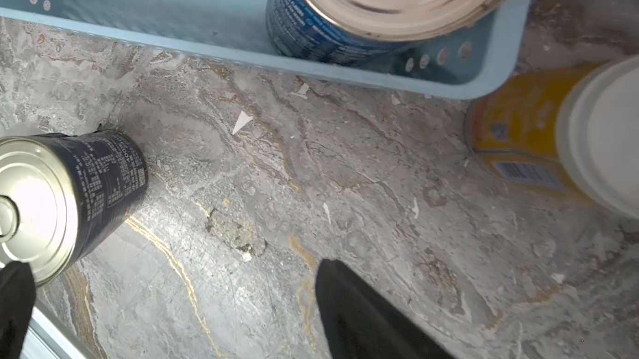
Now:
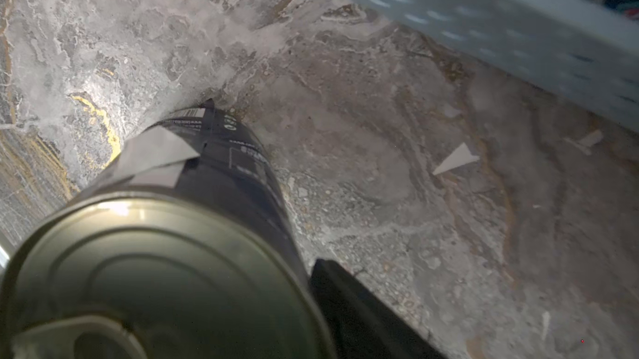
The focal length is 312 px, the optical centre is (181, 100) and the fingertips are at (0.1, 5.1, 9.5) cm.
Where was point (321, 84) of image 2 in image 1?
[159, 99]
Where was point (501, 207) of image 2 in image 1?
[274, 143]
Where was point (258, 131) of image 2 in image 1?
[133, 136]
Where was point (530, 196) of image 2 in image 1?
[287, 132]
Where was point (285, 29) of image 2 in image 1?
[134, 74]
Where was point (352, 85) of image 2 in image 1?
[175, 95]
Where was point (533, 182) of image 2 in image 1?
[285, 123]
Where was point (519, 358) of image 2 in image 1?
[322, 242]
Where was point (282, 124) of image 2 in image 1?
[145, 128]
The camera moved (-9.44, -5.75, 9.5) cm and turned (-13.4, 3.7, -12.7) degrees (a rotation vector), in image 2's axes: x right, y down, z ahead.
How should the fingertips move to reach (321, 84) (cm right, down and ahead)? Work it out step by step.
Same point in image 1: (159, 99)
Lens distortion: small
Without the rotation = (159, 99) rotated by (13.4, -3.7, 12.7) degrees = (147, 18)
Parallax in x = 147 - 321 = -174 px
Pixels from centre = 147 - 181 = -34 px
Depth = (focal length * move right - pixels from centre * move ahead) / parallax = (312 * (-9.44) - (-34) * 9.5) / (-174) = (-2945.28 - (-323)) / (-174) = -2622.28 / (-174) = 15.1 cm
Right of the camera = (x - centre x) * depth / focal length = (321 - 181) * 15.1 / 312 = 6.8 cm
Down from the camera = (y - centre y) * depth / focal length = (84 - 100) * 15.1 / 312 = -0.8 cm
From the fingertips = (right, down, depth) - fingertips = (6.8, -0.8, 15.1) - (0.1, 5.1, 9.5) = (6.7, -5.9, 5.6) cm
Between the fingers? no
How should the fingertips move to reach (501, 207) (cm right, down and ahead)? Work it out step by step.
Same point in image 1: (274, 143)
Lens distortion: small
Without the rotation = (274, 143) rotated by (13.4, -3.7, 12.7) degrees = (248, 87)
Parallax in x = 248 - 501 = -253 px
Pixels from centre = 248 - 181 = 67 px
Depth = (focal length * move right - pixels from centre * move ahead) / parallax = (312 * (-9.44) - 67 * 9.5) / (-253) = (-2945.28 - 636.5) / (-253) = -3581.78 / (-253) = 14.2 cm
Right of the camera ~ 14.7 cm
Down from the camera ~ 4.6 cm
From the fingertips = (right, down, depth) - fingertips = (14.7, 4.6, 14.2) - (0.1, 5.1, 9.5) = (14.6, -0.5, 4.7) cm
Between the fingers? no
